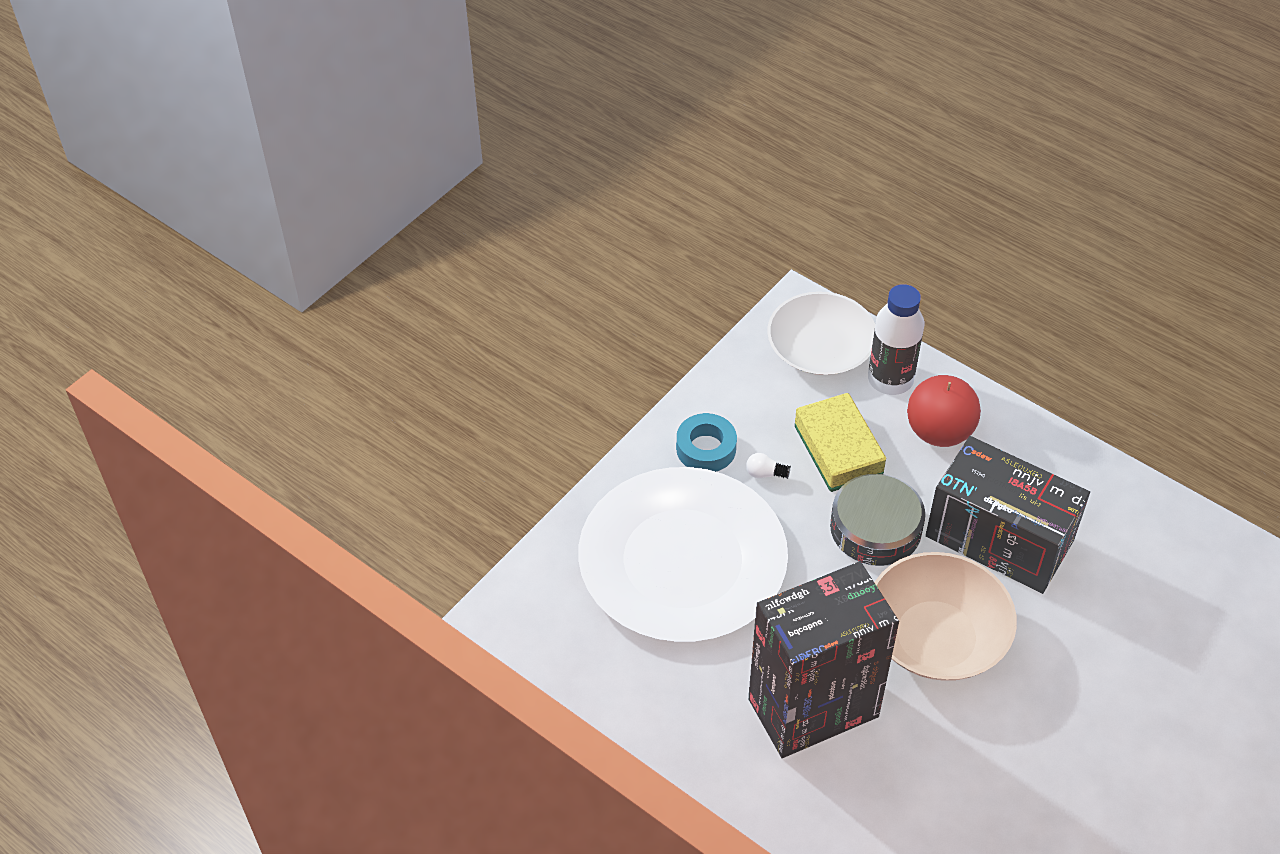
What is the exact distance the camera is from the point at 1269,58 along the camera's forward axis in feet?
11.041

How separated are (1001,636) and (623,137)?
1899 millimetres

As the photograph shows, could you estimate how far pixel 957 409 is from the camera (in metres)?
1.629

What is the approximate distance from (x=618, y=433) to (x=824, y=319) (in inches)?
42.09

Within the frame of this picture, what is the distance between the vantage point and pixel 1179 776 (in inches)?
57.49

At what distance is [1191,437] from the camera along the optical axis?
2797 millimetres

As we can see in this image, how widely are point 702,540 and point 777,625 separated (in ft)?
0.812

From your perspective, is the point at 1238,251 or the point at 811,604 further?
the point at 1238,251

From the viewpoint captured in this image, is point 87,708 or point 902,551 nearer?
point 902,551

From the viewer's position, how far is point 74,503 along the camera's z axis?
273.1 centimetres

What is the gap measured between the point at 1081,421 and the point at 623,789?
209.8 centimetres

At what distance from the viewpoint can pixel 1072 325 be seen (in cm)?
294.6

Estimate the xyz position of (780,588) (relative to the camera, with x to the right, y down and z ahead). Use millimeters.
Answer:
(128, 147, 1578)

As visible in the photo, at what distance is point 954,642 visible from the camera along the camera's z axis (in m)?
1.537

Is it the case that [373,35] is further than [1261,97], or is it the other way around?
[1261,97]

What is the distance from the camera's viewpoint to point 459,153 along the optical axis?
3117 millimetres

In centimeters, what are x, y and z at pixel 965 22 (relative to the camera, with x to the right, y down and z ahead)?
(64.5, -80.1, 343.8)

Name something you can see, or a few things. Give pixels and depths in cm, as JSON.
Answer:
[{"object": "sponge", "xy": [839, 440], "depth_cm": 164.6}]
